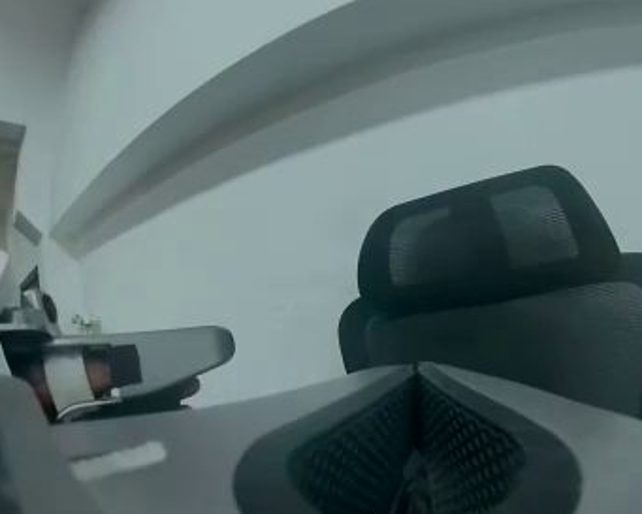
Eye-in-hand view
Question: Which of these is closer to the viewer: pixel column 624, row 272 or pixel column 552, row 72?
(a) pixel column 552, row 72 (b) pixel column 624, row 272
Answer: (b) pixel column 624, row 272

Question: How far is pixel column 174, row 319 beyond pixel column 533, row 34 as seen from the camera?
(a) 0.36 m (b) 1.12 m (c) 0.20 m (d) 0.63 m
Answer: (d) 0.63 m

Question: What's the straight distance from pixel column 624, row 272 over to pixel column 177, row 157?
(a) 1.75 m (b) 1.15 m (c) 2.66 m
Answer: (b) 1.15 m

Question: How far into the scene is pixel column 471, row 66, counting from the camera?
(a) 0.42 m (b) 2.88 m (c) 0.79 m (d) 1.51 m
Answer: (a) 0.42 m

Question: How far is pixel column 177, row 157 from me, looking through this camera?
(a) 0.91 m (b) 0.14 m (c) 0.48 m (d) 0.26 m
Answer: (a) 0.91 m

